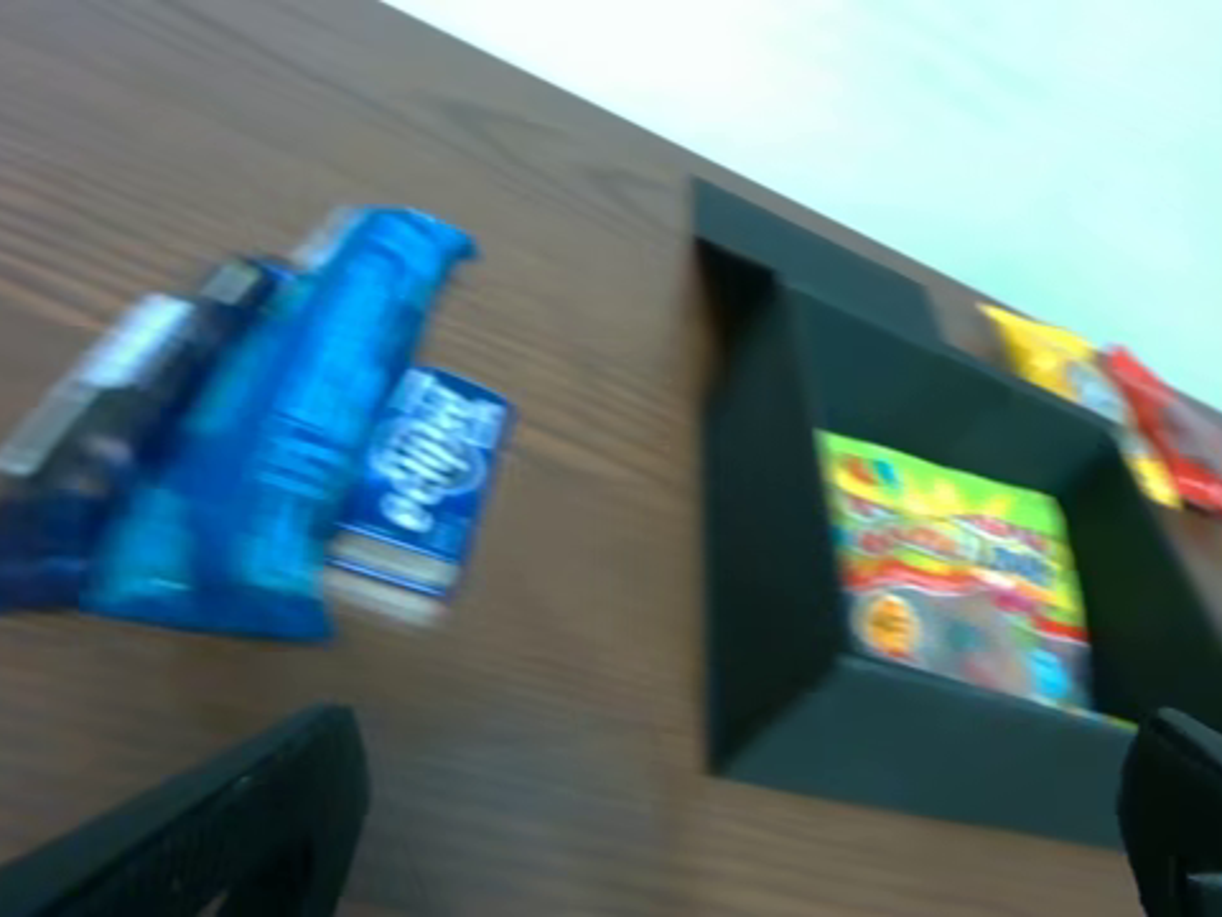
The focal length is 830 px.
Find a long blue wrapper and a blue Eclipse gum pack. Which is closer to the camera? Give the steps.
Long blue wrapper: pixel (212, 543), depth ≈ 20.6 cm
Blue Eclipse gum pack: pixel (411, 518), depth ≈ 25.0 cm
Compare the depths: 20.6 < 25.0
Closer to the camera: long blue wrapper
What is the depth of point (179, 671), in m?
0.21
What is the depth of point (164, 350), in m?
0.24
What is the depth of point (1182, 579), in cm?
35.9
